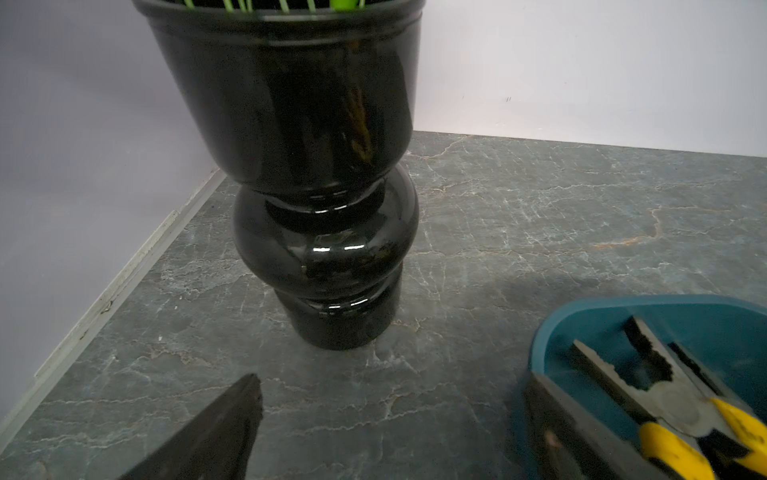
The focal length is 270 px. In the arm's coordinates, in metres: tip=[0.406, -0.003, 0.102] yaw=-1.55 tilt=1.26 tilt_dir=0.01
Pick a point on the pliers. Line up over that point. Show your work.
Pliers: at (701, 432)
Going straight down, the gripper lands at: (384, 444)
Gap right in the image ≈ 0.136 m
Gap up in the image ≈ -0.006 m, ignoring height (the point only appears above the landing spot because of the viewpoint)
Image right, in the arm's axes = (cos(yaw), sin(yaw)) = (cos(-1.55), sin(-1.55)) = (0.021, -1.000)
Image up, in the arm's axes = (-sin(yaw), cos(yaw)) = (1.000, 0.021)
Move = gap right × image right + gap up × image up = 0.136 × (0.021, -1.000) + (-0.006) × (1.000, 0.021) = (-0.003, -0.136) m
Target = tip + move = (0.406, -0.003) + (-0.003, -0.136) = (0.403, -0.139) m
Length of the move = √((-0.003)² + (-0.136)²) = 0.136 m
Already lined up (within 0.02 m)? 0.136 ≥ 0.02, so no
